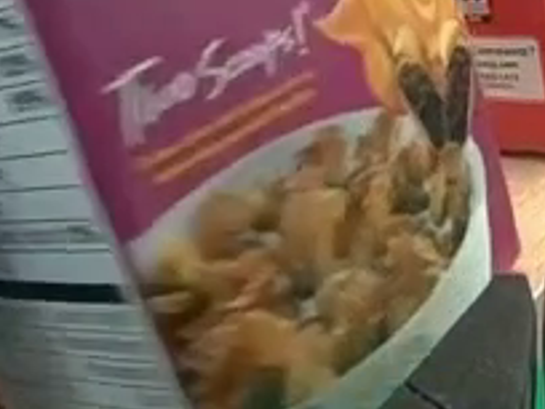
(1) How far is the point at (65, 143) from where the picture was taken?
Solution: about 93 millimetres
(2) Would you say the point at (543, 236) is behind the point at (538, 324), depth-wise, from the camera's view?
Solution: yep
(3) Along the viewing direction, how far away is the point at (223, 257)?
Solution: about 102 millimetres
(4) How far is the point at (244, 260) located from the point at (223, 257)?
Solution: about 3 millimetres
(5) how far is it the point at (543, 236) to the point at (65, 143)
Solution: about 96 millimetres
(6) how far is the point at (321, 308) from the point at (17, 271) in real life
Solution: about 35 millimetres
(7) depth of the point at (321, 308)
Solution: about 110 millimetres
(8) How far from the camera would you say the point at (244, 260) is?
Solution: about 104 millimetres
